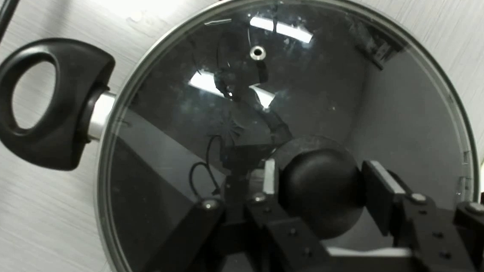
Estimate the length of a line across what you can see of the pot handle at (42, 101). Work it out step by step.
Actual size ≈ 8.0 cm
Edge pixels: (21, 158), (67, 39)
Apparent size = √((67 − 21)² + (158 − 39)²) = 128 px
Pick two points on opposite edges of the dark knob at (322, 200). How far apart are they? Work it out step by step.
Actual size ≈ 4.5 cm
Edge pixels: (313, 151), (329, 238)
Apparent size = √((329 − 313)² + (238 − 151)²) = 88 px
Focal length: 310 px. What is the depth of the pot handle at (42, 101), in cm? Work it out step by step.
Distance from the camera = focal length × actual size / apparent size = 310 × 8.0 / 128 = 19.4 cm
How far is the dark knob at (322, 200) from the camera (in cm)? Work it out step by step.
Distance from the camera = focal length × actual size / apparent size = 310 × 4.5 / 88 = 15.9 cm
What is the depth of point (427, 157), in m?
0.224
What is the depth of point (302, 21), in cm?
21.2
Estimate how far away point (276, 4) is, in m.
0.209
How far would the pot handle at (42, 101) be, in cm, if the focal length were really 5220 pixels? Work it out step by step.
Distance from the camera = focal length × actual size / apparent size = 5220 × 8.0 / 128 = 326.2 cm
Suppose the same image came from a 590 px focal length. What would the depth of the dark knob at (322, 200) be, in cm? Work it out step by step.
Distance from the camera = focal length × actual size / apparent size = 590 × 4.5 / 88 = 30.2 cm
